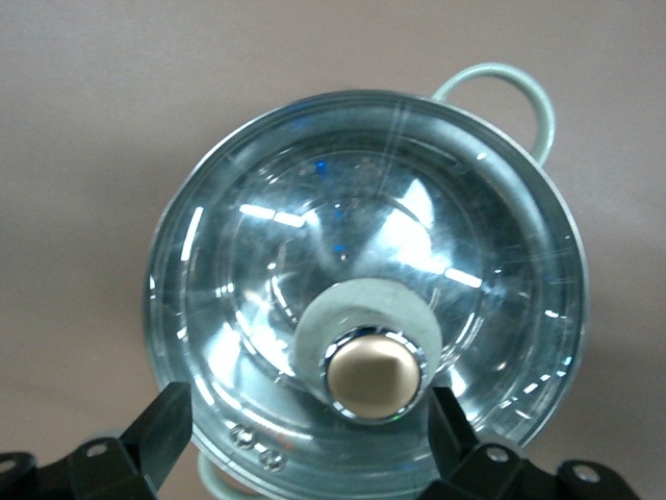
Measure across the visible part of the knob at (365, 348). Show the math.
Real size: about 6.0 cm
Endpoints: (327, 403), (408, 289)
Size in pixels = sqrt((408 - 327)^2 + (403 - 289)^2) = 140 px
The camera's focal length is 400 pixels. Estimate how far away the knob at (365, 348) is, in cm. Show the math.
Depth = focal length * real size / size in pixels = 400 * 6.0 / 140 = 17.1 cm
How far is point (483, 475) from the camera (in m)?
0.10
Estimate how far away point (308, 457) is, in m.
0.23
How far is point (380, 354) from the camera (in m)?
0.16
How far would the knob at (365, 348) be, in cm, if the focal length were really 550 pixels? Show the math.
Depth = focal length * real size / size in pixels = 550 * 6.0 / 140 = 23.6 cm
